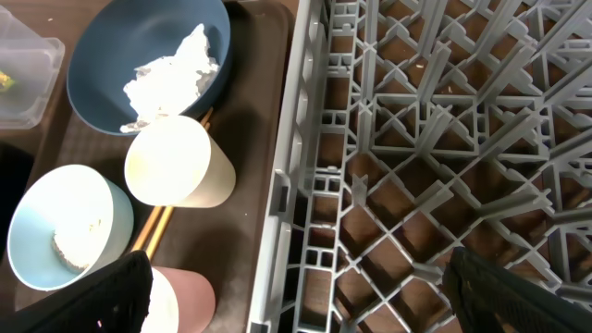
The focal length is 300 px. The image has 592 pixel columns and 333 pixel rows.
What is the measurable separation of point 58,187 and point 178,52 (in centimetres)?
19.6

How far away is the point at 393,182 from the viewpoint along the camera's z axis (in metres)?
0.28

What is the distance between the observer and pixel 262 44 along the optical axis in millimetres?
359

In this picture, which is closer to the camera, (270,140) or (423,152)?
(423,152)

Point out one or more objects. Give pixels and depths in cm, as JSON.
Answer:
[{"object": "bowl", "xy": [55, 230], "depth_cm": 32.4}, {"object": "cups", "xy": [176, 171], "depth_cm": 23.9}, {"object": "rack wall", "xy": [288, 213], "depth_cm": 22.4}]

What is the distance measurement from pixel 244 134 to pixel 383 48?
175mm

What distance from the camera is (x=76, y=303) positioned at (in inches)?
2.53

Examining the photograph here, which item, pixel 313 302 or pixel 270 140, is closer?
pixel 313 302

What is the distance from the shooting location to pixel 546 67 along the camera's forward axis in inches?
10.67

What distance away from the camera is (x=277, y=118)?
0.33 metres

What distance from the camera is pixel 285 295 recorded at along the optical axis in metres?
0.26

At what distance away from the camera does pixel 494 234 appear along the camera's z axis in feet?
0.83

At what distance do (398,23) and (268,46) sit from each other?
146 mm

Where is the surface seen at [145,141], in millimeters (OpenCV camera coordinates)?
(-123, -19, 249)

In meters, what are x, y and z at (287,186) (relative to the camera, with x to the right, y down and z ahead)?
(-0.004, 0.016, 0.220)

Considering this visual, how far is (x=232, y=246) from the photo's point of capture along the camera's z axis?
0.30 meters

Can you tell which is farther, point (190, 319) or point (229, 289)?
point (229, 289)

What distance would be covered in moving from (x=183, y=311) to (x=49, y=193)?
21.5 centimetres
